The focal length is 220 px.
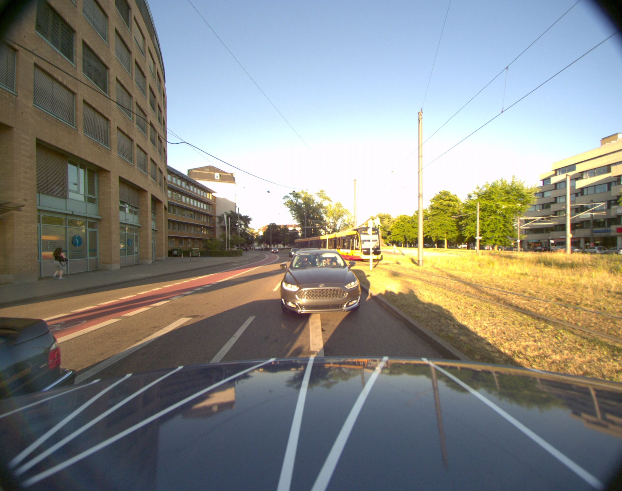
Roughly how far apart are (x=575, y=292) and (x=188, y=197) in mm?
55257

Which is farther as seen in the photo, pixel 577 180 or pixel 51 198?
pixel 577 180

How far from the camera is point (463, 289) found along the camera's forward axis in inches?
332

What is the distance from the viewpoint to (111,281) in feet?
37.6

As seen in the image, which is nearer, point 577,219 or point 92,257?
point 92,257

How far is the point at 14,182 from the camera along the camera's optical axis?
949 centimetres

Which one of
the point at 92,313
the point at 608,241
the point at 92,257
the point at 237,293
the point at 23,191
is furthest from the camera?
the point at 608,241

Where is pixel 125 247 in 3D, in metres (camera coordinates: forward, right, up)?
(17.76, -15.20, 0.02)

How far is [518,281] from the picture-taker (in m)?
9.73

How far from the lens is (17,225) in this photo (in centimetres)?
955

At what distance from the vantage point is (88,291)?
9.20m

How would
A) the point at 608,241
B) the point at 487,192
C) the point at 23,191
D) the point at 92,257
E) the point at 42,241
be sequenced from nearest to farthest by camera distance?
the point at 23,191 → the point at 42,241 → the point at 92,257 → the point at 487,192 → the point at 608,241

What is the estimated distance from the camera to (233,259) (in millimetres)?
32023

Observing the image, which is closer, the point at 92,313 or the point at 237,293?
the point at 92,313

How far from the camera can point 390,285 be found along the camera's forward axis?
873cm

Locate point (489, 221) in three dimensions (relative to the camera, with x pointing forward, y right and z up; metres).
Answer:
(45.89, 37.31, 5.59)

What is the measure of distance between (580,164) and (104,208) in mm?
88599

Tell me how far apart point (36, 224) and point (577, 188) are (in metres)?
90.0

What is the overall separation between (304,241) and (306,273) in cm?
4132

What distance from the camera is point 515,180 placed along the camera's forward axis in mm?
45129

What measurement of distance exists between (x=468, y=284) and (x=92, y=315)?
13.1 m

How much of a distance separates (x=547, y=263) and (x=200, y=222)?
57.1m

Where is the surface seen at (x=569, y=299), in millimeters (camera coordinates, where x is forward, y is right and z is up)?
(6601, 7774, -1558)
